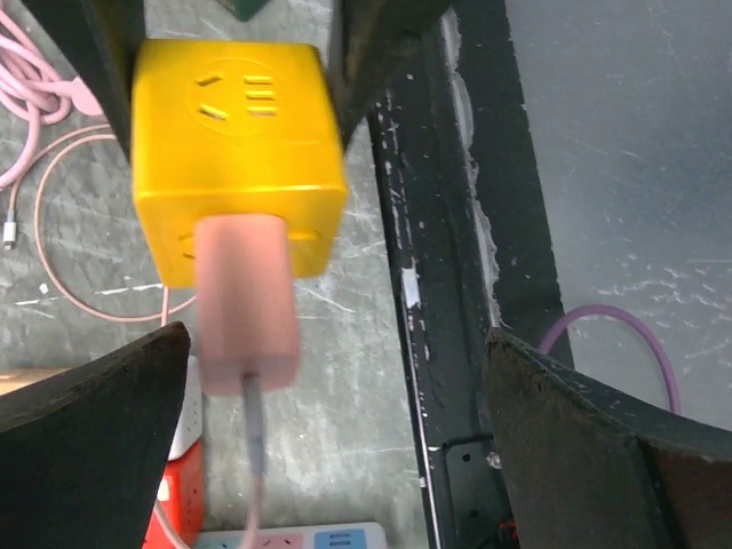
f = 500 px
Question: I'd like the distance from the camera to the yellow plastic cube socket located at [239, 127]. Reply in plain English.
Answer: Approximately 14.0 centimeters.

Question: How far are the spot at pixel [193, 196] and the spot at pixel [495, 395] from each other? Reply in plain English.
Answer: About 9.6 centimeters.

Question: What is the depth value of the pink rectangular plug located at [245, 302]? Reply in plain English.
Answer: It's about 13.0 centimeters away.

